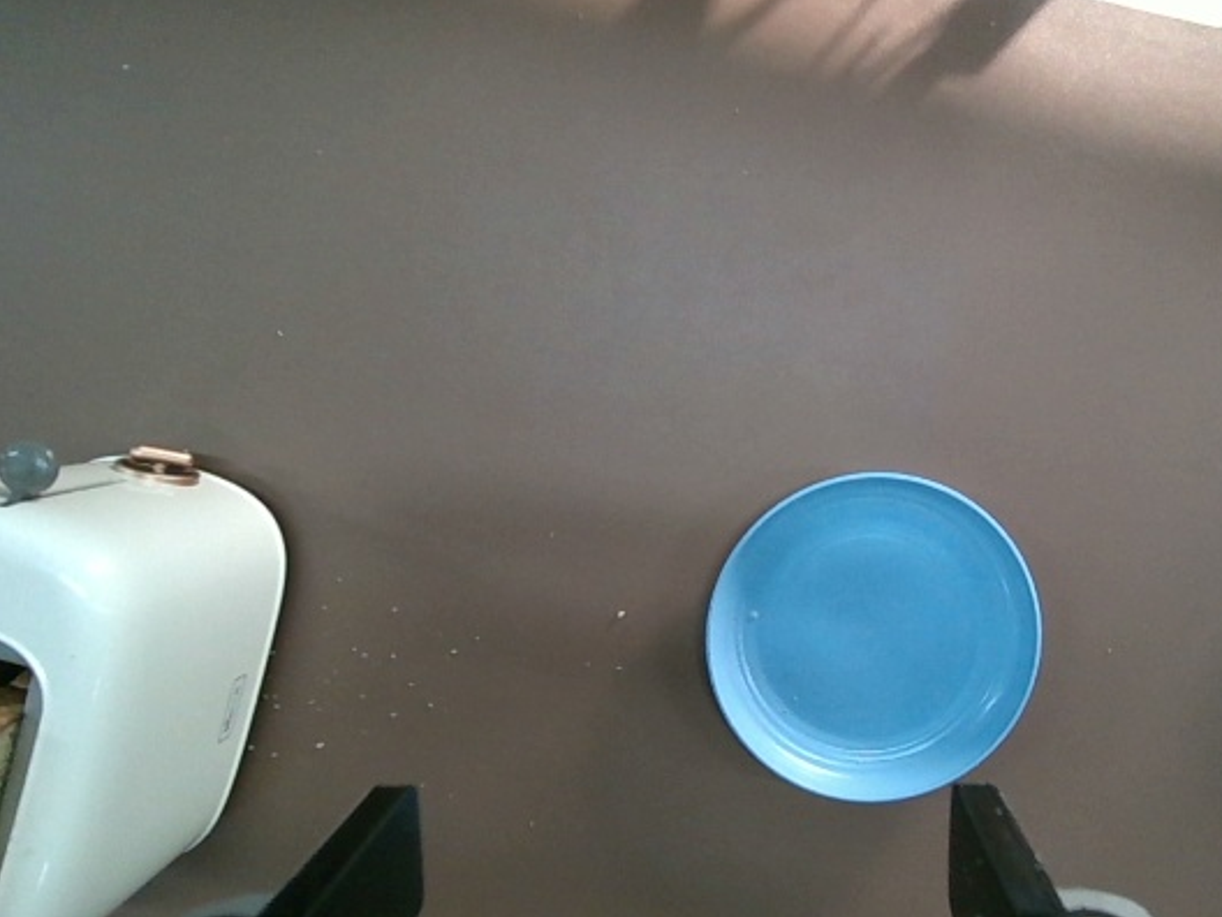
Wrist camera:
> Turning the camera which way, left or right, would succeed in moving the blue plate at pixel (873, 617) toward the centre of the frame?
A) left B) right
B
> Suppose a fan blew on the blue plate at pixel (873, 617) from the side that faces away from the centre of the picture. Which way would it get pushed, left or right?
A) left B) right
A
